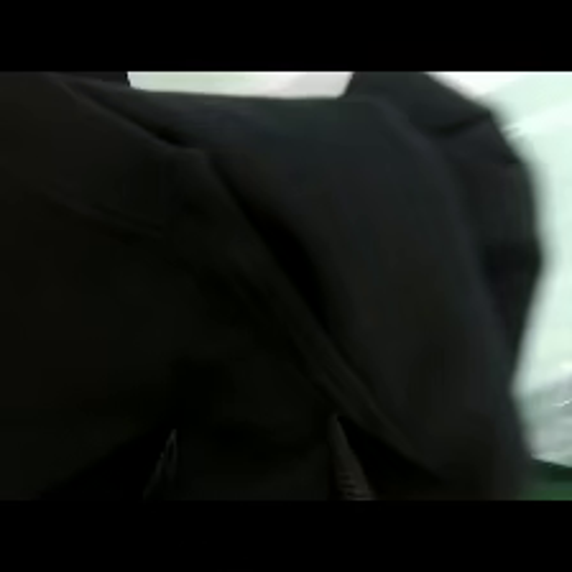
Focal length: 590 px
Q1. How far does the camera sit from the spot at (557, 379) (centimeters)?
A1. 25.7 centimeters

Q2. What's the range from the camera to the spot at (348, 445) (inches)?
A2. 6.7 inches

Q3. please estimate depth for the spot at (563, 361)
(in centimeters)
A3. 25.6 centimeters

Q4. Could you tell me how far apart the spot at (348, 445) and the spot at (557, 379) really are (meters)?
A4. 0.138 meters

